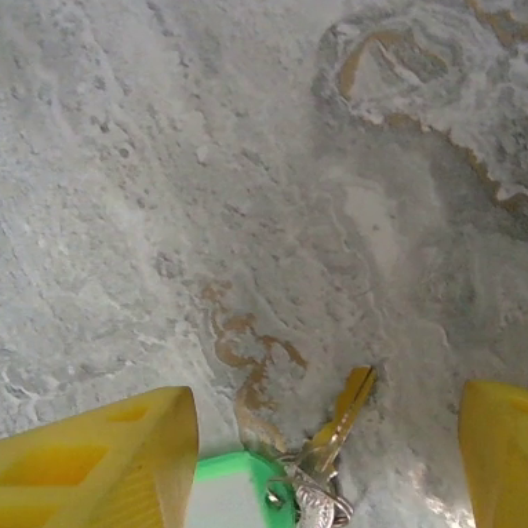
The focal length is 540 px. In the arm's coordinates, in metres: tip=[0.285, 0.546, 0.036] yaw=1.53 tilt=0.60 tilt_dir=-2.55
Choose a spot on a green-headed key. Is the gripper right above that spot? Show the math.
Green-headed key: pixel (228, 496)
Going straight down, the gripper lands at: (350, 391)
Offset right in the image ~ -0.027 m
Offset up in the image ~ -0.025 m
Image right, in the arm's axes = (cos(yaw), sin(yaw)) = (cos(1.53), sin(1.53)) = (0.041, 0.999)
Image up, in the arm's axes = (-sin(yaw), cos(yaw)) = (-0.999, 0.041)
Move = offset right * image right + offset up * image up = -0.027 * (0.041, 0.999) + (-0.025) * (-0.999, 0.041) = (0.024, -0.028) m
New position = tip + move = (0.285, 0.546) + (0.024, -0.028) = (0.309, 0.518) m
Length of the move = sqrt(0.024**2 + (-0.028)**2) = 0.037 m
Lined up (within 0.02 m)? 0.037 >= 0.02, so no
